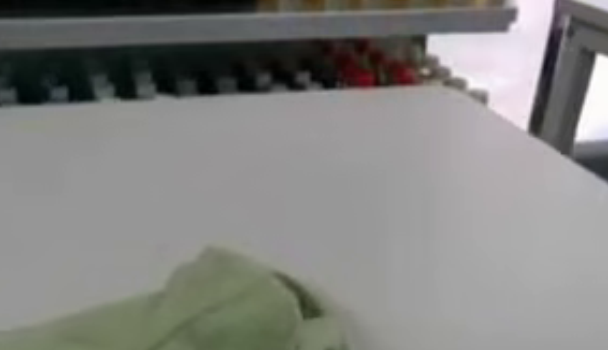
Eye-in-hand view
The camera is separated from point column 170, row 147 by 47.3 centimeters.
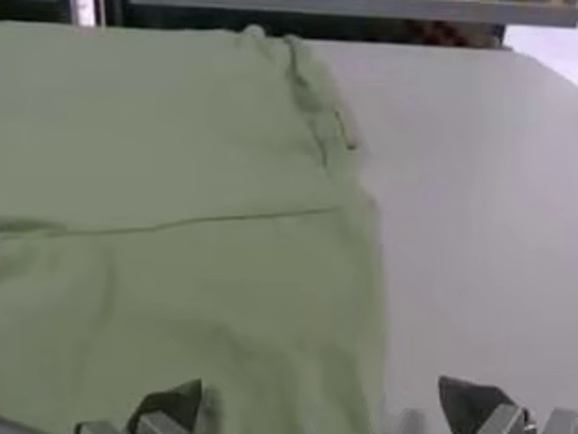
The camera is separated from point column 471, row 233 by 35.1 centimeters.
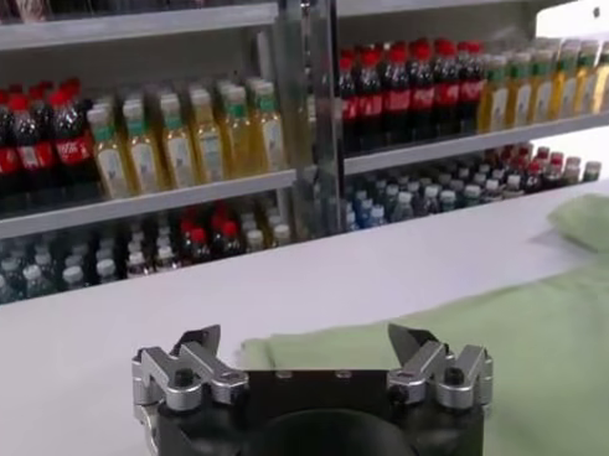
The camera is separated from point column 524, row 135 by 115.2 centimeters.
